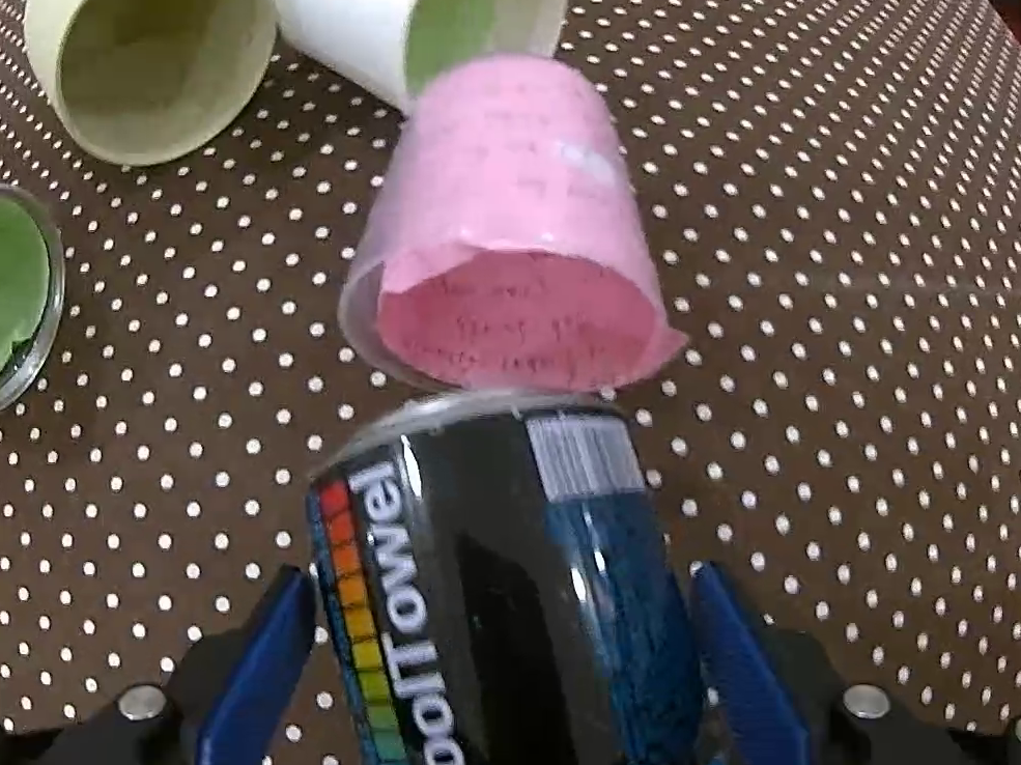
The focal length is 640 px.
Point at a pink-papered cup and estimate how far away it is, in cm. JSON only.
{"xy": [511, 234], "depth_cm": 11.4}
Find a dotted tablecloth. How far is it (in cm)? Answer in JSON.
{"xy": [858, 338], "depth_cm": 17.8}
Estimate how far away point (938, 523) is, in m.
0.16
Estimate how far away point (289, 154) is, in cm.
19.4
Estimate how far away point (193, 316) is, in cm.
17.4
